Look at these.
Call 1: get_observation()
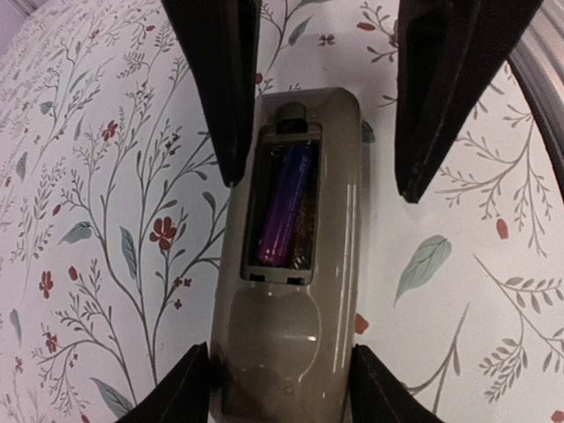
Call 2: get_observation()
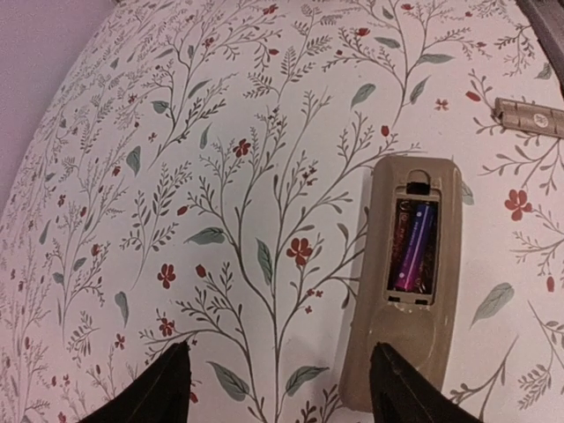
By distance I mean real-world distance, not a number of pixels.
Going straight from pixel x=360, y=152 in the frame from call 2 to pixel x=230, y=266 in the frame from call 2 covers 107 mm.
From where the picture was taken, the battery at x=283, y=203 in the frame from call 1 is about 99 mm away.
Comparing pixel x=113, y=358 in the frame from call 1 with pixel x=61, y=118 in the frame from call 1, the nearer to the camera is pixel x=113, y=358 in the frame from call 1.
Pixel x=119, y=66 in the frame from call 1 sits 191 mm from the camera.
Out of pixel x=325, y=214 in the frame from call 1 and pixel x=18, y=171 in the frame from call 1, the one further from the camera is pixel x=18, y=171 in the frame from call 1.
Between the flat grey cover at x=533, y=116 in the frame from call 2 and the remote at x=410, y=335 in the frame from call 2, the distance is 162 mm.
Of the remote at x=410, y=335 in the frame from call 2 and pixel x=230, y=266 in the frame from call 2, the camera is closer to the remote at x=410, y=335 in the frame from call 2.
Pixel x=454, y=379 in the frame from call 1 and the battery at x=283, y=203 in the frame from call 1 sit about 91 mm from each other.
